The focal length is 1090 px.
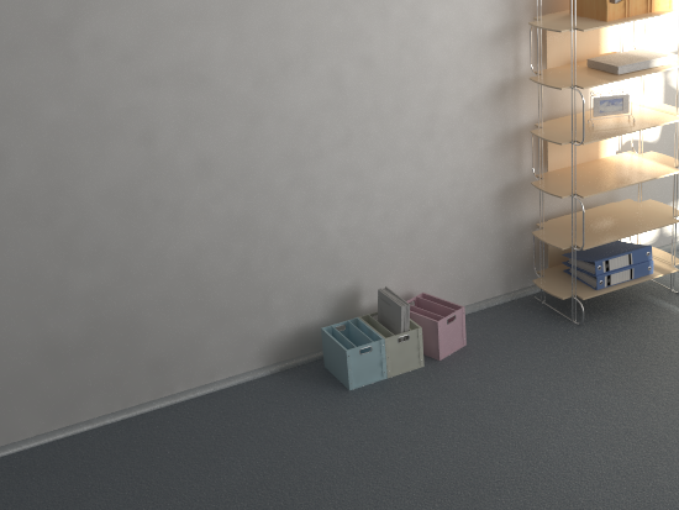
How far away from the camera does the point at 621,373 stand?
4.72 metres

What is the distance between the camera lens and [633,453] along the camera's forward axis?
4.20 meters

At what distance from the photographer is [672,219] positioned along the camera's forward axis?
5202 millimetres

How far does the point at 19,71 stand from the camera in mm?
3981

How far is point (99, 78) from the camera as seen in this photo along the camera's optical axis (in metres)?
4.13

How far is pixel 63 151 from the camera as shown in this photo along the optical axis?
4163 mm

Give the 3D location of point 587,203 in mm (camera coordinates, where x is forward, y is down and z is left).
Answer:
(5451, -258, -1212)

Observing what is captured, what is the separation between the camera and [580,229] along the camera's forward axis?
5.18 metres

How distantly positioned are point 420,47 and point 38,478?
7.82 ft

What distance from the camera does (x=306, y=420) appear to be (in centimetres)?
455

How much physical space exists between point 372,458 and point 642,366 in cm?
130

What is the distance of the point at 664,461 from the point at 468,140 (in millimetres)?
1653

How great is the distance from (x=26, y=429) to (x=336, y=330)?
1.38 metres

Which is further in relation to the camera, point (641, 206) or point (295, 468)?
point (641, 206)

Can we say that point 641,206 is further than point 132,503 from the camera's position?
Yes

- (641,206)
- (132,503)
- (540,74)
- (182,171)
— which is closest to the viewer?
(132,503)

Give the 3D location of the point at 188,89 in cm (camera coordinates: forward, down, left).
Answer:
(431, -66, 60)

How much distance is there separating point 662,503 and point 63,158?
8.26ft

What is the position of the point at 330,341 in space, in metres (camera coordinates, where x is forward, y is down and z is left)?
(4.80, 0.37, 0.04)

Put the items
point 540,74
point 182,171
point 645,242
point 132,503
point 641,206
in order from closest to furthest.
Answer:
point 132,503, point 182,171, point 540,74, point 641,206, point 645,242

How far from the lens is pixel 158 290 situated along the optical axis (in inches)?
179

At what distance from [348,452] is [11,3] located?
6.98ft

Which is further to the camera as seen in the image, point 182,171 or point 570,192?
point 570,192
